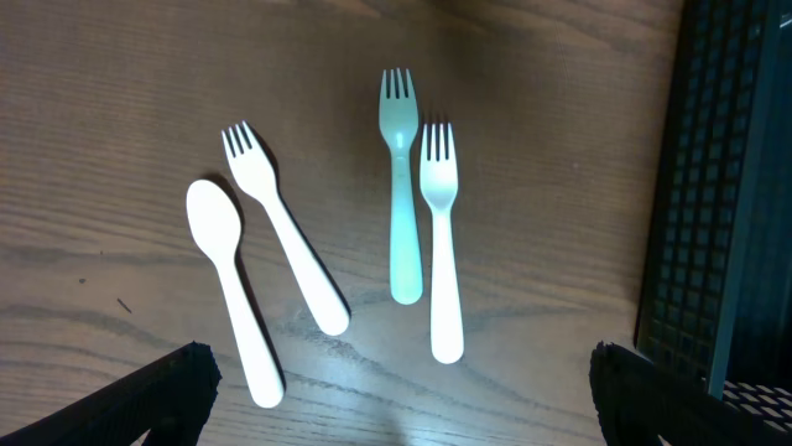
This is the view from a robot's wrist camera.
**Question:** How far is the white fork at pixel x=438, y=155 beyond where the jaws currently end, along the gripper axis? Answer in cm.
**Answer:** Approx. 19.5 centimetres.

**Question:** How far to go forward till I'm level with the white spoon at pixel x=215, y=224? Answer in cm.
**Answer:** Approx. 17.2 centimetres.

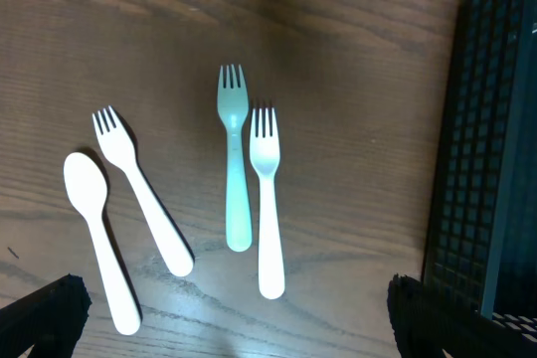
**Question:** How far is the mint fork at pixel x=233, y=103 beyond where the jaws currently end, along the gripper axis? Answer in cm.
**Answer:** Approx. 20.1 centimetres.

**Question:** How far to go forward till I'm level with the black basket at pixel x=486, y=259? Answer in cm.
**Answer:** Approx. 9.3 centimetres.

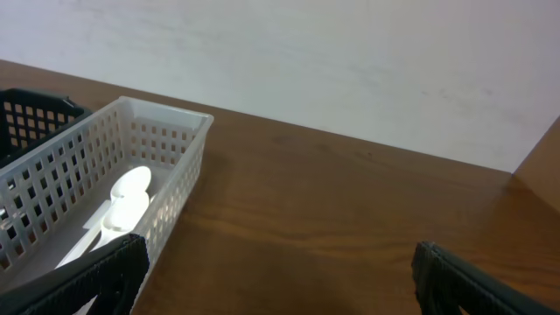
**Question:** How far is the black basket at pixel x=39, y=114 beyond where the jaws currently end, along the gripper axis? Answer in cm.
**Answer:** Approx. 26.0 centimetres.

